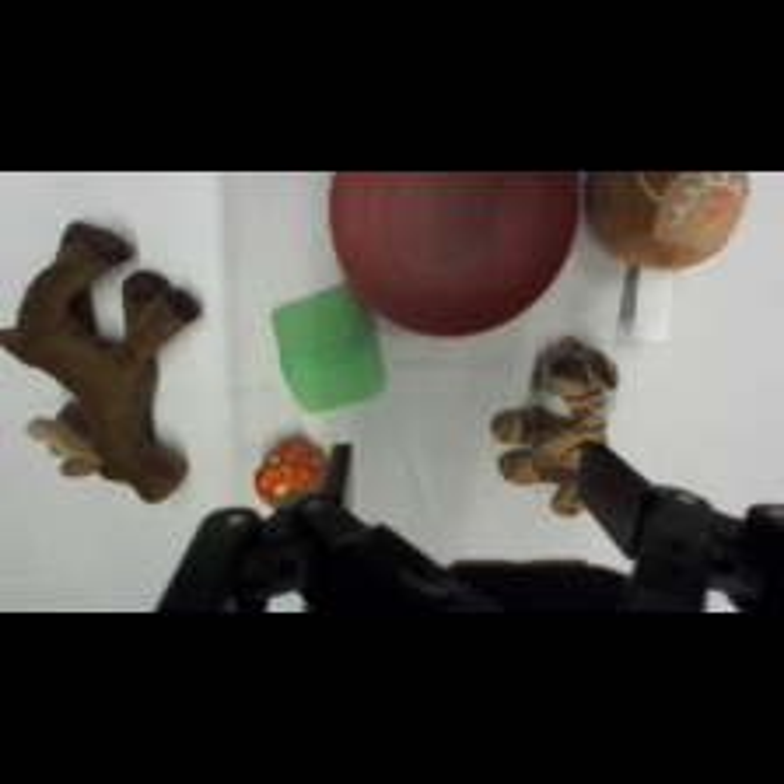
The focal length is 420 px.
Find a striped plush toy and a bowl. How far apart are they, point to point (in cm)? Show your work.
Striped plush toy: at (558, 421), depth: about 35.7 cm
Bowl: at (456, 246), depth: about 35.0 cm
Difference across the image: about 16.9 cm
Depth difference = 35.7 - 35.0 = 0.7 cm
Distance = sqrt(difference across the image^2 + depth difference^2) = sqrt(16.9^2 + 0.7^2) = 16.9 cm
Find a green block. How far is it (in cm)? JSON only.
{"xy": [327, 348], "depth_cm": 33.7}
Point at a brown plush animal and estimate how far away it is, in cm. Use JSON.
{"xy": [103, 383], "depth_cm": 33.4}
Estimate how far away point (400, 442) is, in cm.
40.4
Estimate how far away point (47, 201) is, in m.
0.339
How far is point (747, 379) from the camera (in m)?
0.390
